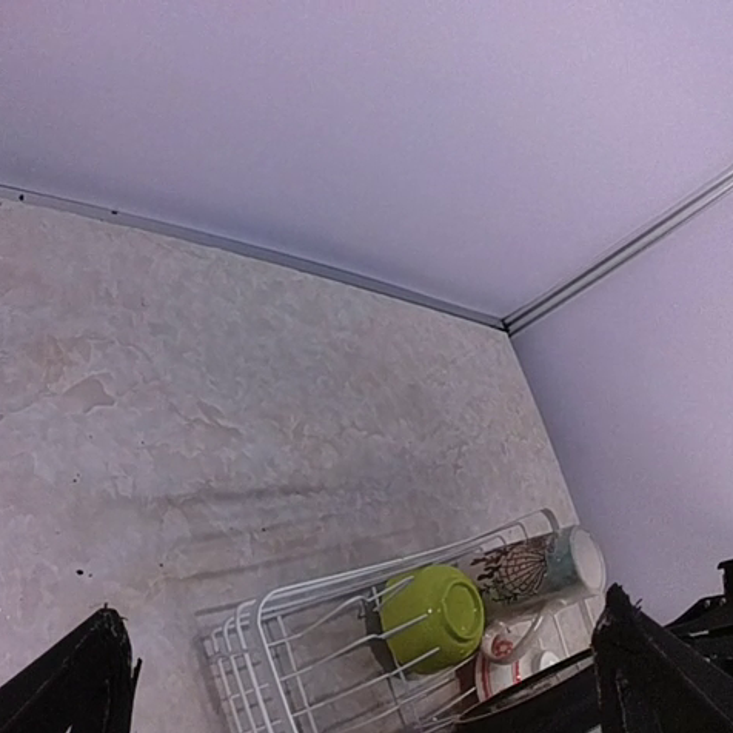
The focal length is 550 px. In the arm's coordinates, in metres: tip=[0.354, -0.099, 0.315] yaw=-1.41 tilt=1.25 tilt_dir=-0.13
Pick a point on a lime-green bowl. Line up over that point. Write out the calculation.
Lime-green bowl: at (439, 593)
Spot straight below the gripper: (53, 681)
Error right in the picture ≈ 0.295 m
Error up in the picture ≈ 0.110 m
Picture right, in the arm's axes = (cos(yaw), sin(yaw)) = (cos(-1.41), sin(-1.41)) = (0.160, -0.987)
Picture up, in the arm's axes = (-sin(yaw), cos(yaw)) = (0.987, 0.160)
Move = error right * picture right + error up * picture up = 0.295 * (0.160, -0.987) + 0.110 * (0.987, 0.160) = (0.156, -0.274) m
Goal = tip + move = (0.354, -0.099) + (0.156, -0.274) = (0.510, -0.373) m
Length of the move = sqrt(0.156^2 + (-0.274)^2) = 0.315 m
Lined up before the move (within 0.02 m)? 0.315 >= 0.02, so no
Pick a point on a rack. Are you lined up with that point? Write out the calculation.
Rack: at (307, 669)
Spot straight below the gripper: (53, 681)
Error right in the picture ≈ 0.200 m
Error up in the picture ≈ 0.042 m
Picture right, in the arm's axes = (cos(yaw), sin(yaw)) = (cos(-1.41), sin(-1.41)) = (0.160, -0.987)
Picture up, in the arm's axes = (-sin(yaw), cos(yaw)) = (0.987, 0.160)
Move = error right * picture right + error up * picture up = 0.200 * (0.160, -0.987) + 0.042 * (0.987, 0.160) = (0.073, -0.191) m
Goal = tip + move = (0.354, -0.099) + (0.073, -0.191) = (0.427, -0.290) m
Length of the move = sqrt(0.073^2 + (-0.191)^2) = 0.204 m
Lined up (within 0.02 m)? 0.204 >= 0.02, so no
